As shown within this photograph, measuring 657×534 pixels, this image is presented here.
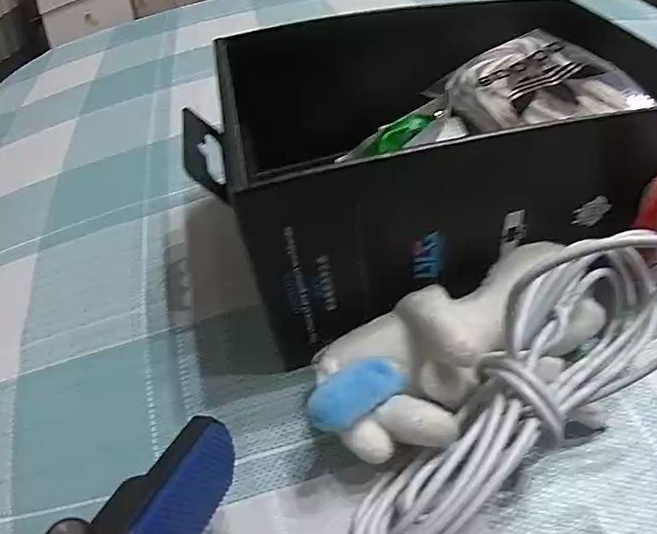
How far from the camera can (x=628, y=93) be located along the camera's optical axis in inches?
6.85

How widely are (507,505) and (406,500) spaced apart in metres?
0.04

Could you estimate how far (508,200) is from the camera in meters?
0.15

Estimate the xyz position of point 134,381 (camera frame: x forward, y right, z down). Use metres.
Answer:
(0.180, -0.073, 0.041)

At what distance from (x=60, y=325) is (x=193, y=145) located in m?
0.10

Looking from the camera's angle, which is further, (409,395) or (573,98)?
(573,98)

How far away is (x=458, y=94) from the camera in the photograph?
0.23m

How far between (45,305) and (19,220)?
0.280 feet

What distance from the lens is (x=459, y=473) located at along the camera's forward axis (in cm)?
11.3

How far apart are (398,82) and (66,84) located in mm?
328

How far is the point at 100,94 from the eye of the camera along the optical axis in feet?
1.22

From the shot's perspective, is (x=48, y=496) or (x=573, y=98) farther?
(x=573, y=98)

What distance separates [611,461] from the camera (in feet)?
0.44

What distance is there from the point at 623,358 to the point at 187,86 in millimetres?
330

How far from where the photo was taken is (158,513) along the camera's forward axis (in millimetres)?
82

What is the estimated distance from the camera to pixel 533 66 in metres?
0.20

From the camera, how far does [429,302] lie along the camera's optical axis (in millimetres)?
144

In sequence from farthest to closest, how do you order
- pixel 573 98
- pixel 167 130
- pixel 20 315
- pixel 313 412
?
1. pixel 167 130
2. pixel 20 315
3. pixel 573 98
4. pixel 313 412

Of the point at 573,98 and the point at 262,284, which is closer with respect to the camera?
the point at 262,284

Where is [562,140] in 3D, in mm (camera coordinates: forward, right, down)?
(136, 66, -37)

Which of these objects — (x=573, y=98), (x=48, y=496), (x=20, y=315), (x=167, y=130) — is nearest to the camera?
(x=48, y=496)

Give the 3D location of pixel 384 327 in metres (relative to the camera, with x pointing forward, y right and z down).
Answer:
(0.148, 0.016, 0.017)

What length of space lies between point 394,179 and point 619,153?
7.7 centimetres
